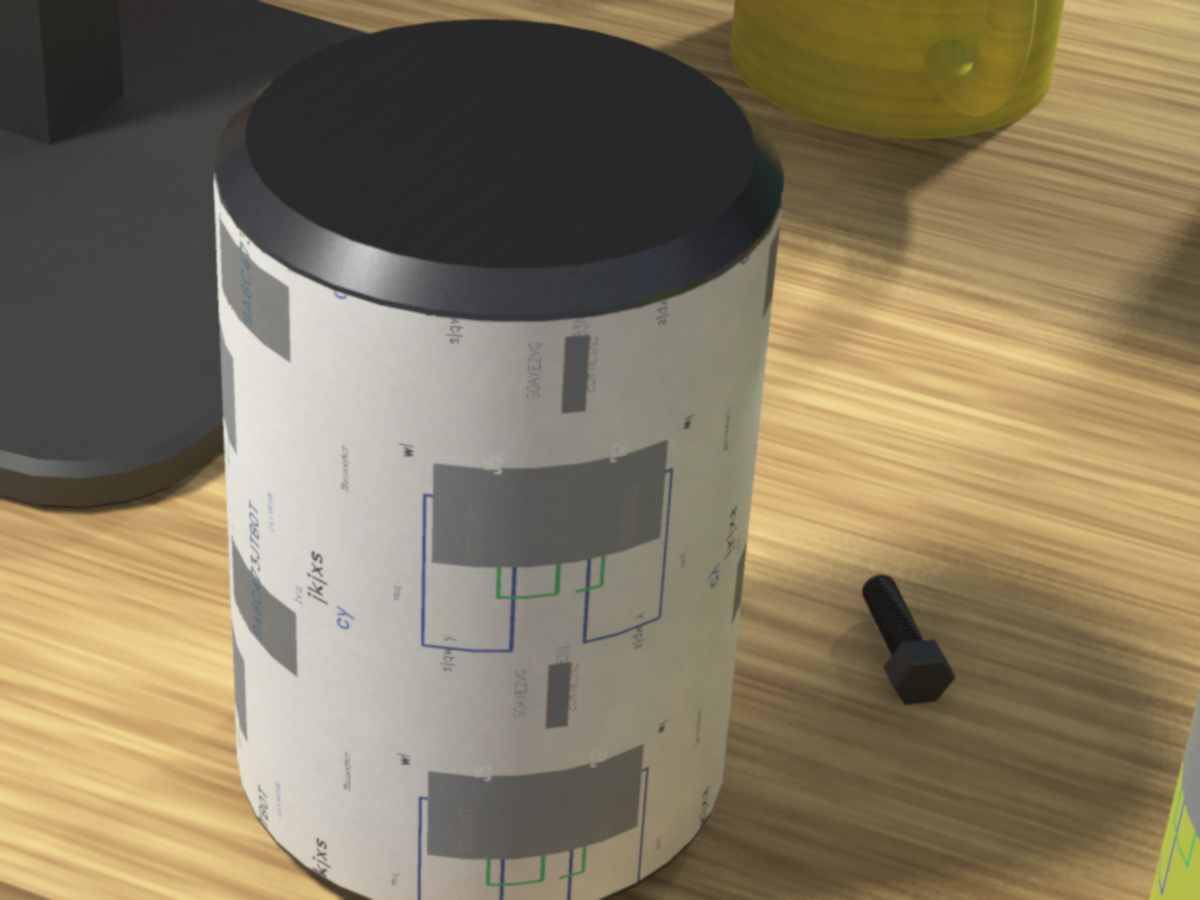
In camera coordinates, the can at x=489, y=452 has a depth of 32.7 cm.
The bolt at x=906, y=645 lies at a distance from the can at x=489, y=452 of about 11.7 cm.
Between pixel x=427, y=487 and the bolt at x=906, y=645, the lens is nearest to pixel x=427, y=487.
